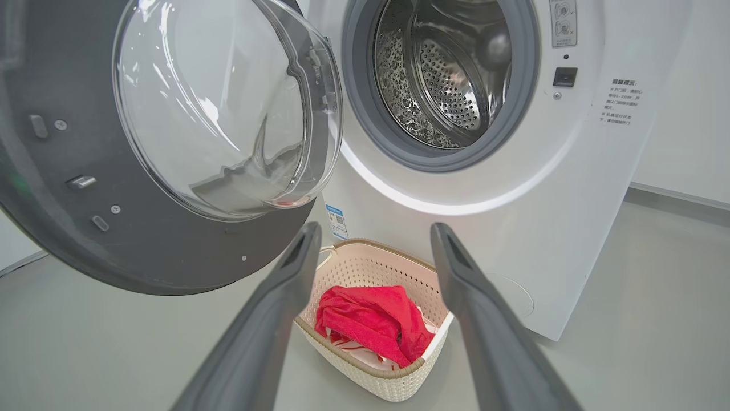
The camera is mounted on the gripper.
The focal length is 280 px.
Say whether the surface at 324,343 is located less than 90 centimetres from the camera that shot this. Yes.
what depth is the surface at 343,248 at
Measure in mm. 608 millimetres.
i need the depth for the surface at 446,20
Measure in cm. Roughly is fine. 67 centimetres.
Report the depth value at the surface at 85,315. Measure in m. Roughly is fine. 0.71 metres.
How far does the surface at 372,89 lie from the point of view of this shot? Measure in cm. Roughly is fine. 54 centimetres.
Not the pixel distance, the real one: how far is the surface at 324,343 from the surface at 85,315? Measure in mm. 719 millimetres.
